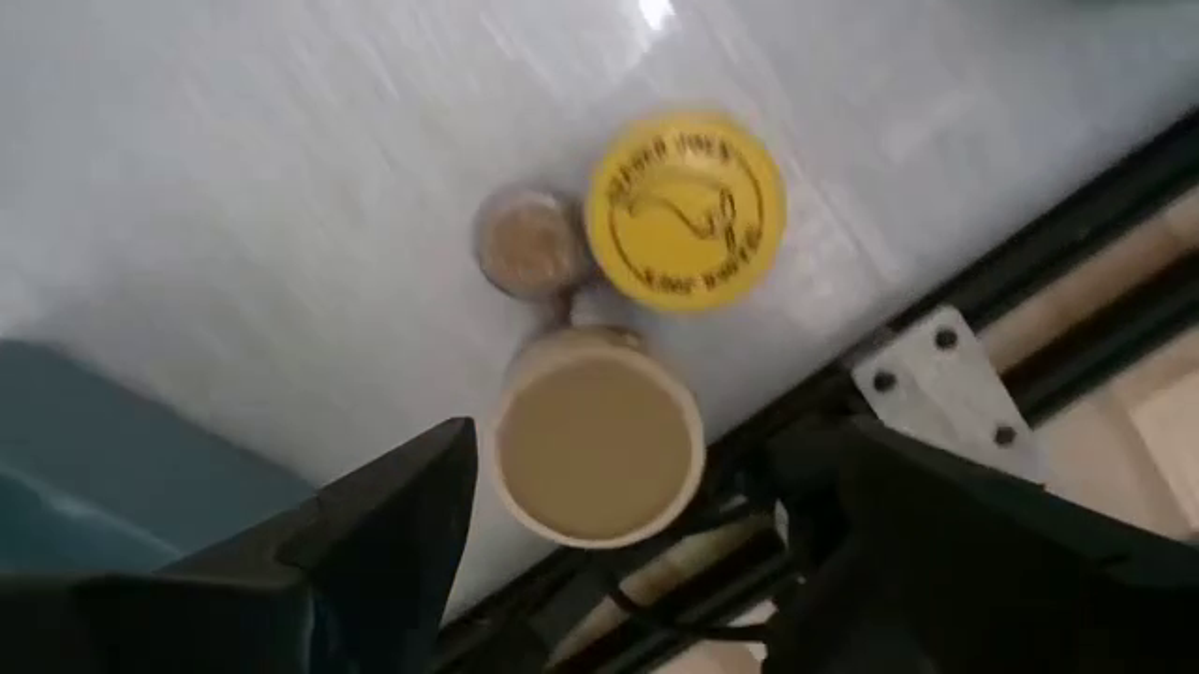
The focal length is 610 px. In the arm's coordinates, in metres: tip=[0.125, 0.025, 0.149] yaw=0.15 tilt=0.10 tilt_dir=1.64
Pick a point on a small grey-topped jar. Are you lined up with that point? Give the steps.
Small grey-topped jar: at (531, 240)
Going straight down, the gripper lands at: (647, 359)
Offset right in the image: about -0.036 m
Offset up in the image: about 0.027 m
Image right, in the arm's axes = (cos(yaw), sin(yaw)) = (cos(0.15), sin(0.15)) = (0.989, 0.149)
Image up, in the arm's axes = (-sin(yaw), cos(yaw)) = (-0.149, 0.989)
Move = offset right * image right + offset up * image up = -0.036 * (0.989, 0.149) + 0.027 * (-0.149, 0.989) = (-0.040, 0.021) m
Goal = tip + move = (0.125, 0.025) + (-0.040, 0.021) = (0.085, 0.046) m
Distance to move = sqrt((-0.040)^2 + 0.021^2) = 0.045 m
Lined up (within 0.02 m)? 0.045 >= 0.02, so no
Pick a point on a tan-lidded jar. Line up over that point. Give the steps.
Tan-lidded jar: at (596, 439)
Going straight down, the gripper lands at: (647, 359)
Offset right in the image: about -0.013 m
Offset up in the image: about -0.022 m
Image right, in the arm's axes = (cos(yaw), sin(yaw)) = (cos(0.15), sin(0.15)) = (0.989, 0.149)
Image up, in the arm's axes = (-sin(yaw), cos(yaw)) = (-0.149, 0.989)
Move = offset right * image right + offset up * image up = -0.013 * (0.989, 0.149) + (-0.022) * (-0.149, 0.989) = (-0.010, -0.024) m
Goal = tip + move = (0.125, 0.025) + (-0.010, -0.024) = (0.115, 0.001) m
Distance to move = sqrt((-0.010)^2 + (-0.024)^2) = 0.026 m
Lined up before moving (within 0.02 m)? 0.026 >= 0.02, so no
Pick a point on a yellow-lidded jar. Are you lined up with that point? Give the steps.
Yellow-lidded jar: at (684, 208)
Going straight down, the gripper lands at: (647, 359)
Offset right in the image: about 0.008 m
Offset up in the image: about 0.039 m
Image right, in the arm's axes = (cos(yaw), sin(yaw)) = (cos(0.15), sin(0.15)) = (0.989, 0.149)
Image up, in the arm's axes = (-sin(yaw), cos(yaw)) = (-0.149, 0.989)
Move = offset right * image right + offset up * image up = 0.008 * (0.989, 0.149) + 0.039 * (-0.149, 0.989) = (0.002, 0.040) m
Goal = tip + move = (0.125, 0.025) + (0.002, 0.040) = (0.127, 0.065) m
Distance to move = sqrt(0.002^2 + 0.040^2) = 0.040 m
Lined up (within 0.02 m)? 0.040 >= 0.02, so no
